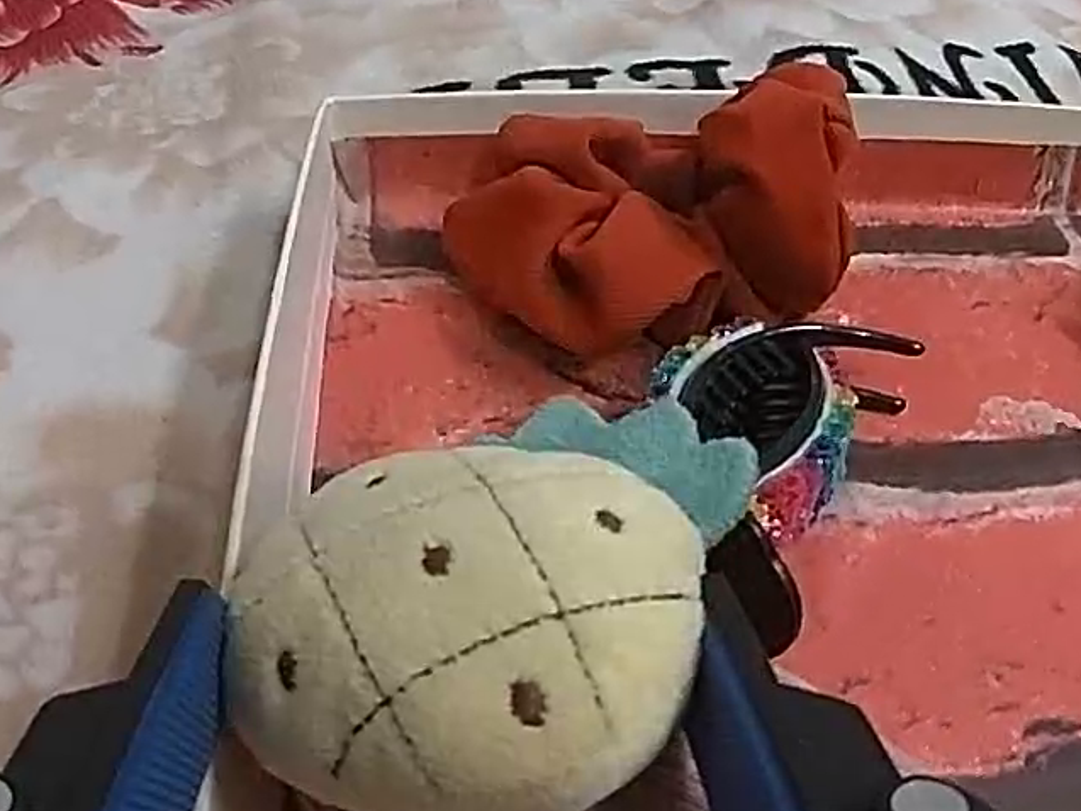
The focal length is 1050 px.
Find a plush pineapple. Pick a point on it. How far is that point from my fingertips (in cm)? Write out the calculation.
Where the fingertips would meet: pixel (444, 620), depth ≈ 13.1 cm
Plush pineapple: pixel (469, 640), depth ≈ 10.4 cm
Ahead = object depth - fingertip depth = 10.4 - 13.1 = -2.7 cm
Right of the fingertips ≈ 0.3 cm
Down from the fingertips ≈ -0.5 cm
Distance = √(ahead² + right² + down²) = √((-2.7)² + 0.3² + (-0.5)²) = 2.8 cm
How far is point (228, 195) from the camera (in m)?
0.286
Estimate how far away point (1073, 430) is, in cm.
20.2
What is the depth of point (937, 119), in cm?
25.8
